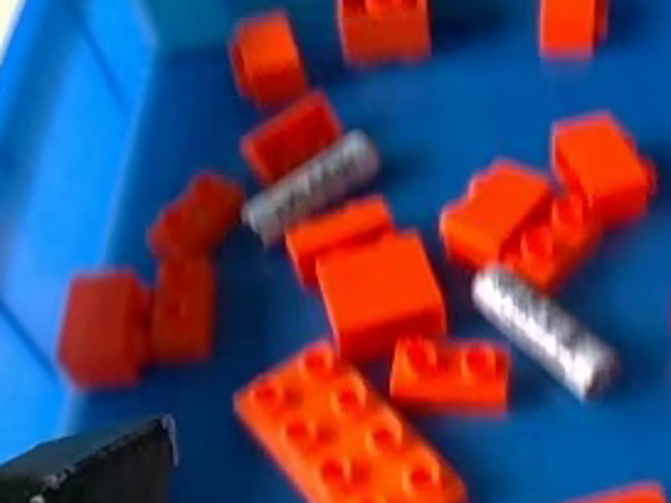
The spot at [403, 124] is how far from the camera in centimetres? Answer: 32.0 cm
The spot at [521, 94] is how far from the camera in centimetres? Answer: 32.1 cm
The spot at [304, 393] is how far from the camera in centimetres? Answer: 24.3 cm
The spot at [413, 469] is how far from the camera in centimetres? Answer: 22.0 cm
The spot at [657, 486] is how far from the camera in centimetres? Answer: 21.6 cm
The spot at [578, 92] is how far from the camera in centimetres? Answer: 31.7 cm
